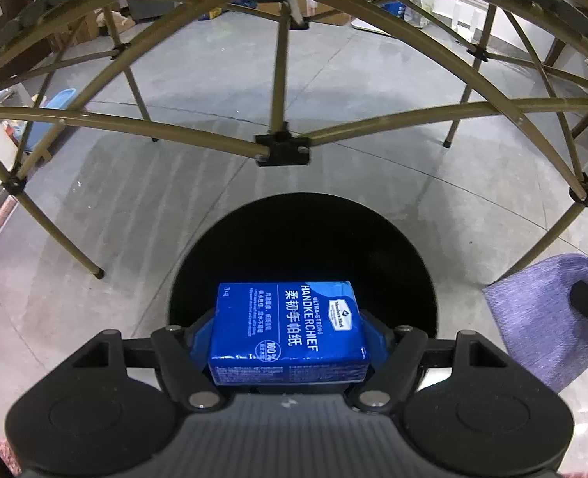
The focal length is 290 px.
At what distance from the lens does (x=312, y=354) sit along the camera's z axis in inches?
4.40

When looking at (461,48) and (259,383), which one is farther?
(461,48)

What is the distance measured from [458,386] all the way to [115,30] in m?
0.750

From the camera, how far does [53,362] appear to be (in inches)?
16.48

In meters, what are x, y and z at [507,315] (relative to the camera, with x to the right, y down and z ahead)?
(0.146, 0.052, 0.154)

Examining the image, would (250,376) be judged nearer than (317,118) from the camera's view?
Yes

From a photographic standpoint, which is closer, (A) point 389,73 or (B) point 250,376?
(B) point 250,376

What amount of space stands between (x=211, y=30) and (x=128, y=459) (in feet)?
5.721

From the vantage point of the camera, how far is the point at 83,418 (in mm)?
41

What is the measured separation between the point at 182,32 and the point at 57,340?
5.406ft

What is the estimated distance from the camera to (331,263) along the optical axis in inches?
11.99

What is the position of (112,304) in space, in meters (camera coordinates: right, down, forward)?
(-0.362, 0.130, 0.491)

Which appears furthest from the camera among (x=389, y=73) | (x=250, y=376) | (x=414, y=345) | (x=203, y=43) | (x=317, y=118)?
(x=203, y=43)

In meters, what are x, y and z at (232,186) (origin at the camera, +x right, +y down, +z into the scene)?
(-0.135, -0.117, 0.632)

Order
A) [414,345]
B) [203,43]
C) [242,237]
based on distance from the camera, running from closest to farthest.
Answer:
[414,345] → [242,237] → [203,43]

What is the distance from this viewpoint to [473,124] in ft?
2.524

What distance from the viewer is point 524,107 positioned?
172mm

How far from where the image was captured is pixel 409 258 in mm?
243

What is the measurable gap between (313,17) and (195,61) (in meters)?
0.798

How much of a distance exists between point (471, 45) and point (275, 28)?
1.111m

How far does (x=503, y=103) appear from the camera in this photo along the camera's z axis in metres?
0.165

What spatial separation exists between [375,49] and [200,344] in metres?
1.331

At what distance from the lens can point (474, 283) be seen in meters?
0.501
